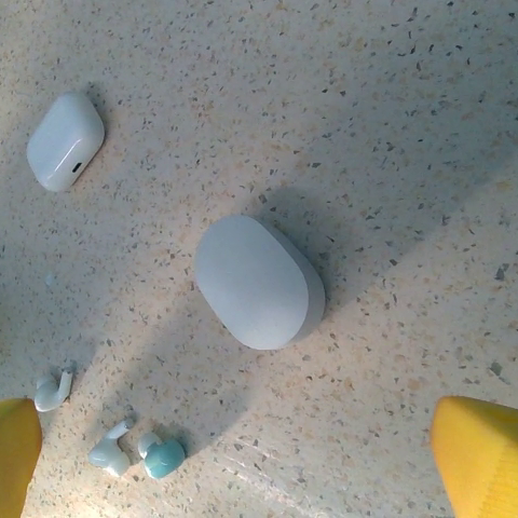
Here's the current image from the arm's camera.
Prompt: Please work out how wide the closed pale grey case is. A rough figure will do.
Response: 4 cm.

